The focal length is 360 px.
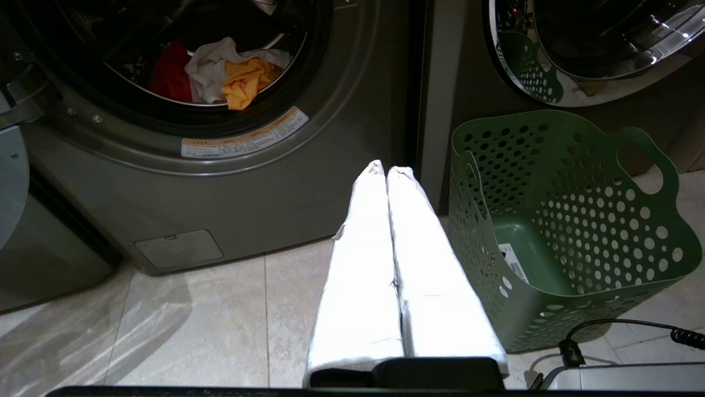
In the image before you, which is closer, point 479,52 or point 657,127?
point 479,52

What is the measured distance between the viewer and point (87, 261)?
2.648 feet

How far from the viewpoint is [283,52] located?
0.763m

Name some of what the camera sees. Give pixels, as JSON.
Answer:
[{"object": "black cable", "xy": [624, 321]}]

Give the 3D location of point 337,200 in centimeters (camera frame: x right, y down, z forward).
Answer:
(-3.6, -0.2, 81.1)

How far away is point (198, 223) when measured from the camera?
0.748 m

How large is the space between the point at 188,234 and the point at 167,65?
14.28 inches

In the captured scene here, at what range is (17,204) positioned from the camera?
525mm

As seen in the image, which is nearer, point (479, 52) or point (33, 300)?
point (479, 52)

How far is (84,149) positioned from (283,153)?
325mm

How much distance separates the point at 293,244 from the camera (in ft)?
2.872

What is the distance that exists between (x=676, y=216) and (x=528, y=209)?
348mm

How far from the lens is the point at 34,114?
0.502 m

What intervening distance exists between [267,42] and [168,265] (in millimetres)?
656

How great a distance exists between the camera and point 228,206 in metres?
0.735

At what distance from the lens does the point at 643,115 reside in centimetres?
78.0

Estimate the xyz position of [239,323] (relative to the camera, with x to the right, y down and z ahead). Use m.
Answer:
(-0.247, 0.264, 0.775)

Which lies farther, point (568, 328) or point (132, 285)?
point (132, 285)
